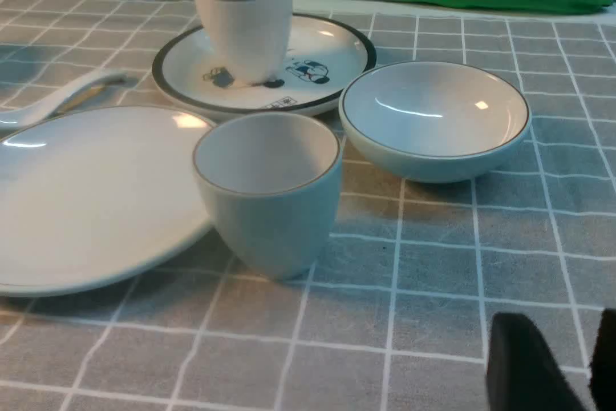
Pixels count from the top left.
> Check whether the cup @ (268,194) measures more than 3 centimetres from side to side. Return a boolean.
True
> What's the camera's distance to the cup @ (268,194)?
0.229 metres.
